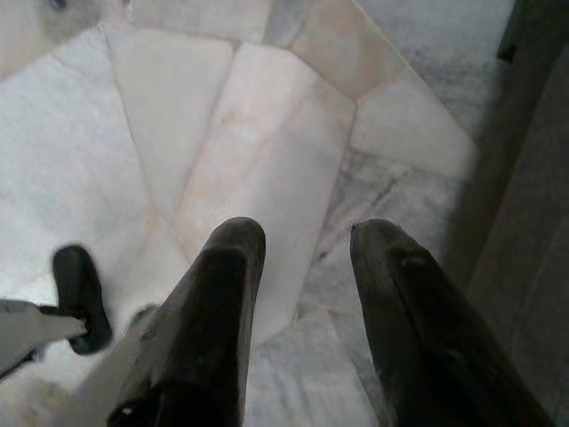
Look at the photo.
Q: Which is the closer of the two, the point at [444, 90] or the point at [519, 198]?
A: the point at [519, 198]
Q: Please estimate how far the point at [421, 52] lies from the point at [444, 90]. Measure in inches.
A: 3.2 in
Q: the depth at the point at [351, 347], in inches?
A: 26.0 in
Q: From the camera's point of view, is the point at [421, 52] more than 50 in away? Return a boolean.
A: false
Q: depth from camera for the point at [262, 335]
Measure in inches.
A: 25.9 in
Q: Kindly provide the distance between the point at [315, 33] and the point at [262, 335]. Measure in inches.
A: 22.0 in
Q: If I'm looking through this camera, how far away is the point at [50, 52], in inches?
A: 24.7 in
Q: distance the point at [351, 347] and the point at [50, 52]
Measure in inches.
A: 29.7 in
